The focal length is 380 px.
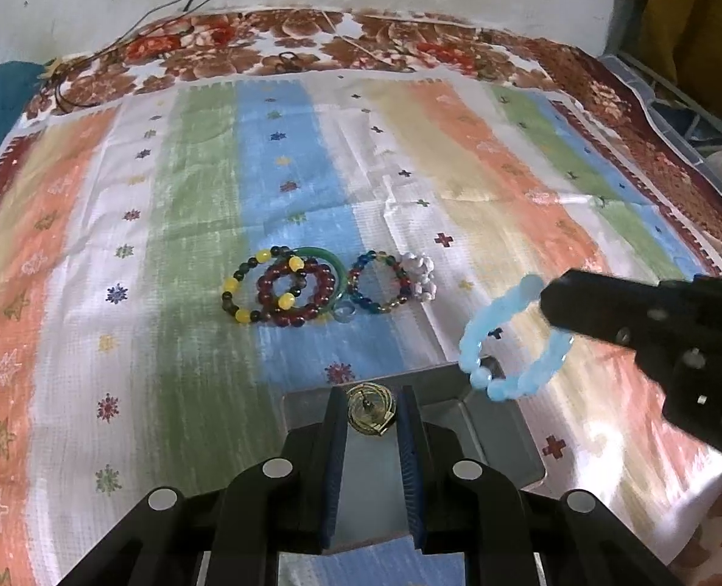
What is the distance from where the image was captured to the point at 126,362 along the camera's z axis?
0.256 meters

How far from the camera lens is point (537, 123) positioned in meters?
0.651

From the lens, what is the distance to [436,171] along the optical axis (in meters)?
0.461

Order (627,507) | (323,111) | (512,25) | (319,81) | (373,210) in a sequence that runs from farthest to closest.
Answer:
(512,25) > (319,81) > (323,111) > (373,210) > (627,507)

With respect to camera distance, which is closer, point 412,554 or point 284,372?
point 412,554

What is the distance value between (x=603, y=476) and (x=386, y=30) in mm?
946

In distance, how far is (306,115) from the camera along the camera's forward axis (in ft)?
1.694

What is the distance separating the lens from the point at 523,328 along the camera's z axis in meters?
0.327

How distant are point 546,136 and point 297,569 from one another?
0.768 metres

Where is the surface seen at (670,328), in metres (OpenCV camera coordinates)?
(0.089, 0.009, 0.080)

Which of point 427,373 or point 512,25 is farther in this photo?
point 512,25

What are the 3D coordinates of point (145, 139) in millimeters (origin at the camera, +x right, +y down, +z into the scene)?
(-315, -226, 447)

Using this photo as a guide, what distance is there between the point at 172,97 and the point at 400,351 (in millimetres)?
582

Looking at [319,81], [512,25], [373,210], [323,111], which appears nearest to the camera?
[373,210]

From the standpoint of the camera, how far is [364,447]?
24.3cm

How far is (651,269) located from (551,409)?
0.330m

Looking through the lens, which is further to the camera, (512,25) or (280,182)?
(512,25)

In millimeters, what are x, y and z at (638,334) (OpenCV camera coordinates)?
(86, 12, 92)

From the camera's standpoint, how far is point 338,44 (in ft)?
2.307

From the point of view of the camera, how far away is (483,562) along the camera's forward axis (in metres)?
0.050

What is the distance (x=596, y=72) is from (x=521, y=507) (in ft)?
4.214

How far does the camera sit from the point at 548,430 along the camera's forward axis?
0.853 feet

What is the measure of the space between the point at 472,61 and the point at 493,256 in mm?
658
